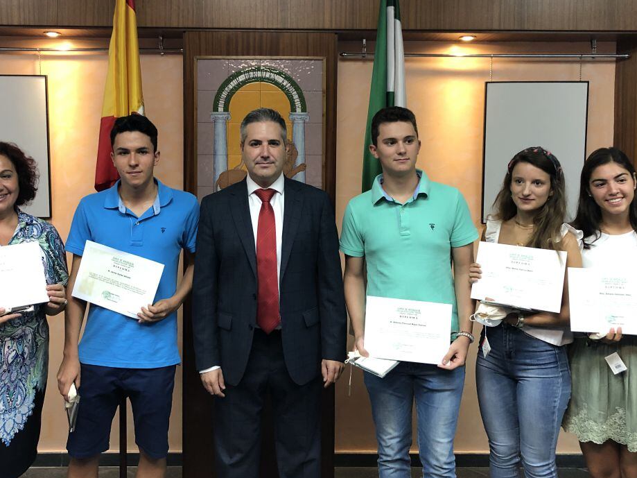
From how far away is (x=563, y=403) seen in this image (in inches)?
86.8

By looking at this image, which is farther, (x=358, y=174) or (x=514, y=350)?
(x=358, y=174)

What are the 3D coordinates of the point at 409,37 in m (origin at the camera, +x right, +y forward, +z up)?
(0.54, 3.38, 1.20)

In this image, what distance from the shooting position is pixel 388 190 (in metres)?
2.28

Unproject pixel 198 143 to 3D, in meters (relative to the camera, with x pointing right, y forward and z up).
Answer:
(-0.67, 3.11, 0.53)

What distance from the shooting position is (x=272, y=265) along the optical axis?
219 cm

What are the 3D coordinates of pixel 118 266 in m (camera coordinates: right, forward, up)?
(-0.78, 2.17, -0.11)

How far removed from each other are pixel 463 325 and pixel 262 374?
81cm

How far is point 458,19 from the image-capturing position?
320cm

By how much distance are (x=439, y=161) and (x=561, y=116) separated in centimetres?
78

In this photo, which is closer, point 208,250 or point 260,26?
point 208,250

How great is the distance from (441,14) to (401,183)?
1459mm

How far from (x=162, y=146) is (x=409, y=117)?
1.77m

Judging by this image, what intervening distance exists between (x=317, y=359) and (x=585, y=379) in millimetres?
1042

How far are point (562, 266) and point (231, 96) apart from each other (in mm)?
1909

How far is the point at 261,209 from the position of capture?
7.33ft

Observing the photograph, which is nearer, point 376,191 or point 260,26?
point 376,191

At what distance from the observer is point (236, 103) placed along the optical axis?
10.2ft

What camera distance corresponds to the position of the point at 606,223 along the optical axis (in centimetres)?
225

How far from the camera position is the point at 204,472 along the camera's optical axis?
323 cm

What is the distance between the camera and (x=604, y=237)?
222cm
